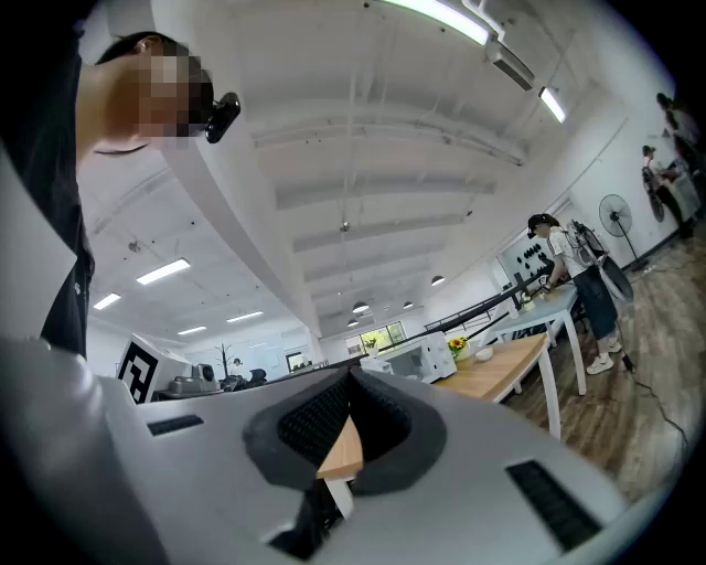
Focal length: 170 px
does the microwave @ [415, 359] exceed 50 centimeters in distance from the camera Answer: Yes.
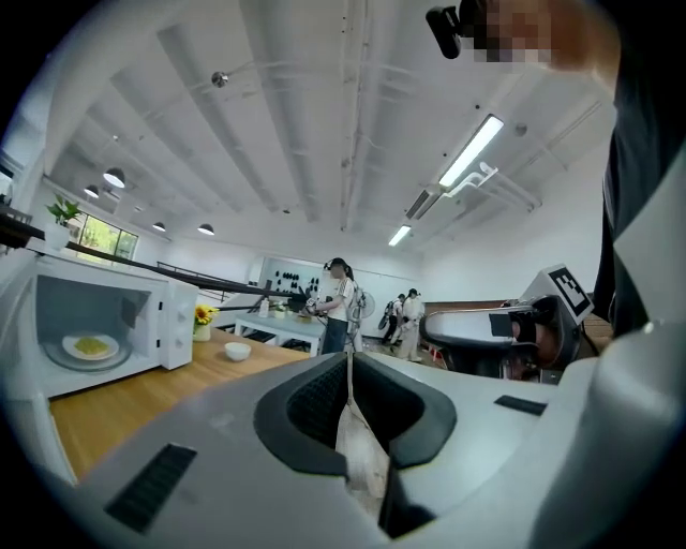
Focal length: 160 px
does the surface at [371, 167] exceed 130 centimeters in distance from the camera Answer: Yes.
